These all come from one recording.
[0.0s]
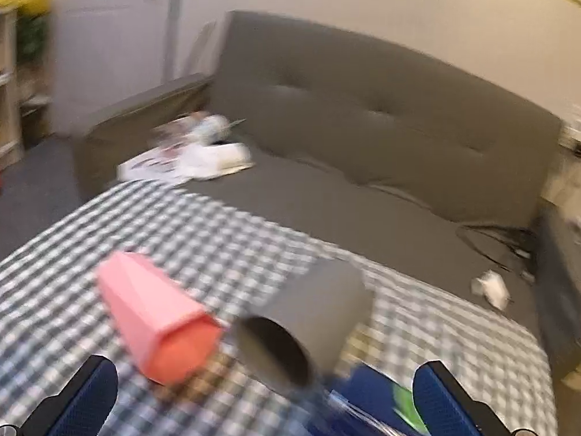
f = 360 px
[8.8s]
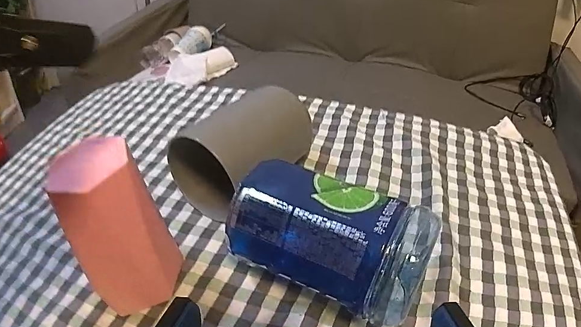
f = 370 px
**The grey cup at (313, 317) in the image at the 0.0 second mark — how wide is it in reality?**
2.6 inches

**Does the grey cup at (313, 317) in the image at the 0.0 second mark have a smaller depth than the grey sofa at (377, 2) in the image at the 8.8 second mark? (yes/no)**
yes

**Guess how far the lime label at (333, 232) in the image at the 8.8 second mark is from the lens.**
7.1 inches

